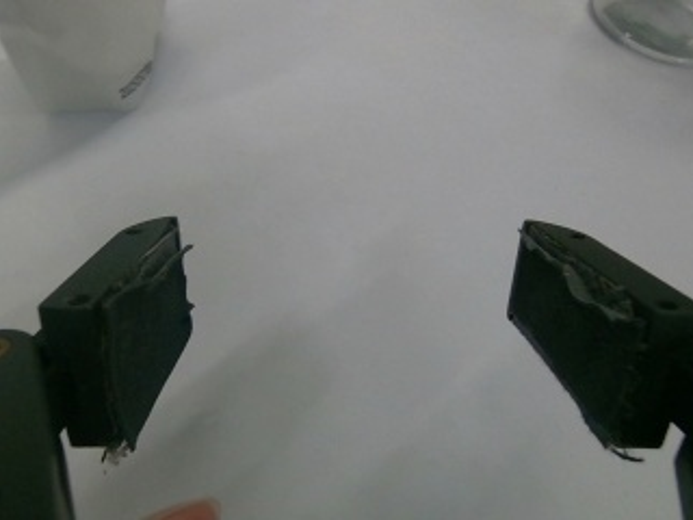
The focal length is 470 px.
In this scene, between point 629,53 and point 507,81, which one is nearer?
point 507,81

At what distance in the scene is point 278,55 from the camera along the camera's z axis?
0.670 ft

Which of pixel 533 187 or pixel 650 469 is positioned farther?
pixel 533 187

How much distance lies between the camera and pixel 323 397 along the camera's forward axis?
0.130 metres

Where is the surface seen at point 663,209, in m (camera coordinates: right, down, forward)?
(0.126, -0.020, 0.194)

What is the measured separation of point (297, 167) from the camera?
0.172 metres

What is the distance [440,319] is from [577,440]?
50mm

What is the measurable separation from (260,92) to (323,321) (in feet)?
0.340

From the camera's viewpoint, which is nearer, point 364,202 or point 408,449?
point 408,449

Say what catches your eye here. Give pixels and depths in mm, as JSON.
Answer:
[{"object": "jar", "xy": [683, 24], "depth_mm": 242}, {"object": "bag", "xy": [81, 48], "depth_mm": 148}]

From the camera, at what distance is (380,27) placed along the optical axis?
0.744 feet

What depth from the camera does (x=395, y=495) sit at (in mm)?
121

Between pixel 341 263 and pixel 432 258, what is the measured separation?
3.1 cm

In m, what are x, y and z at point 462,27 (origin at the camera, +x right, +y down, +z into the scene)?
(0.058, -0.117, 0.238)

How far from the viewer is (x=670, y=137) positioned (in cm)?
21.8

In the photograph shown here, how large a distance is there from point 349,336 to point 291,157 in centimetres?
7.3

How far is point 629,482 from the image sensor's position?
13.4cm

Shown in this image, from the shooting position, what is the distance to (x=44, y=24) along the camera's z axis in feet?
0.449
